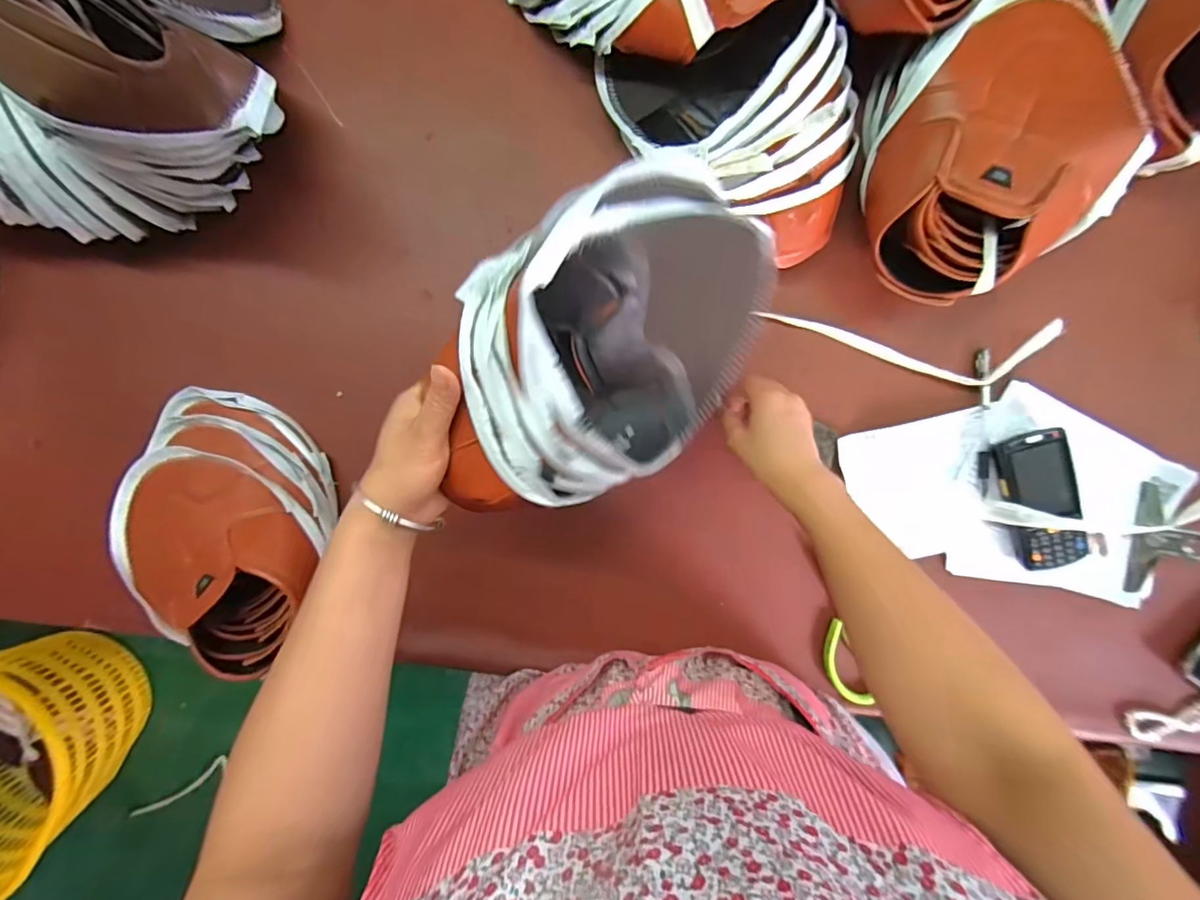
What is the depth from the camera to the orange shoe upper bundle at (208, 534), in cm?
52.0
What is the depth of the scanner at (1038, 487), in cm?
54.8
